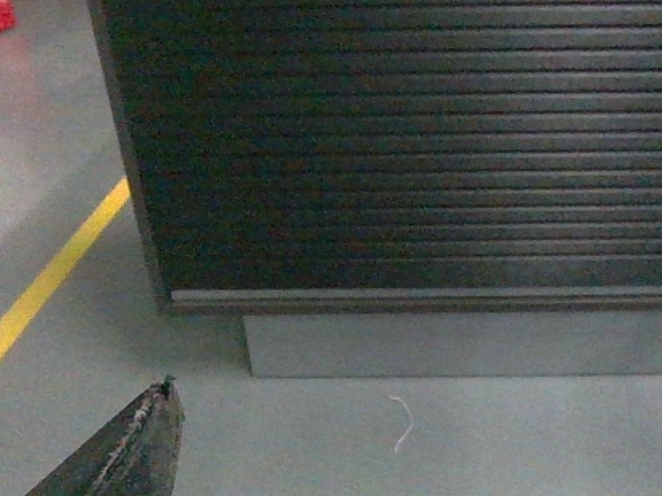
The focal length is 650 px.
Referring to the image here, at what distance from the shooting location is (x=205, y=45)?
2.245ft

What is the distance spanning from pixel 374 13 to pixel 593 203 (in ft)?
1.071

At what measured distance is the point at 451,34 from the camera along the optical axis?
0.657 m

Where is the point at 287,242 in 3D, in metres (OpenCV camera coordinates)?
(-0.051, -0.007, 0.790)

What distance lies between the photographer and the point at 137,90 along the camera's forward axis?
70.6 cm

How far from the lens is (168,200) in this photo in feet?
2.506

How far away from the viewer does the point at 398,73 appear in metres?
0.674

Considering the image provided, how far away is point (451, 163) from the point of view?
28.36 inches

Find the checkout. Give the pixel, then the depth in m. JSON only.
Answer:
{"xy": [500, 89], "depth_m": 0.674}

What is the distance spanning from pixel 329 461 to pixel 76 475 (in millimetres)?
768

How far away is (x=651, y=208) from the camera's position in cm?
72.5

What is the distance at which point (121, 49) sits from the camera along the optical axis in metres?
0.681

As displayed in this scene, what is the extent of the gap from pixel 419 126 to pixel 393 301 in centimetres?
22.7

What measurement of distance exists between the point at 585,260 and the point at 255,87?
43.4 centimetres

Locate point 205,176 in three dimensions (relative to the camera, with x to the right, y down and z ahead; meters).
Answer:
(-0.141, -0.081, 0.750)
